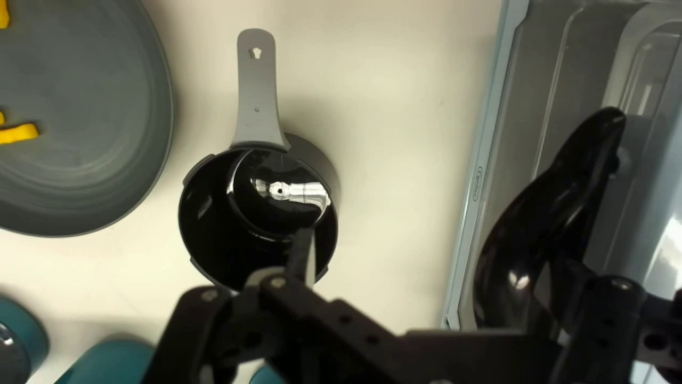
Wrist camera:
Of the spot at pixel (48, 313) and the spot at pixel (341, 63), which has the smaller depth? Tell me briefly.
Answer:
The spot at pixel (341, 63), I think.
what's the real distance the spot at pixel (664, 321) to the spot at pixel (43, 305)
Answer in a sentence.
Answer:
I'd say 51.0 centimetres.
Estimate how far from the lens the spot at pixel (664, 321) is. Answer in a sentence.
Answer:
I'd say 11.1 centimetres.
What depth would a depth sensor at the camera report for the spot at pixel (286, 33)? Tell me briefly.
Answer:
Depth: 31.0 centimetres.
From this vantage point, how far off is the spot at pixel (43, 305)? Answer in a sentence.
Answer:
It's 41.0 centimetres away.
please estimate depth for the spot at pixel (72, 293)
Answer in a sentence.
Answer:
That's 40.3 centimetres.
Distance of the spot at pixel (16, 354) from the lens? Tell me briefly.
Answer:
Estimated at 39.3 centimetres.
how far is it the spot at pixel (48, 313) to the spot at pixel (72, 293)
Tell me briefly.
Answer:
Looks like 4.2 centimetres.
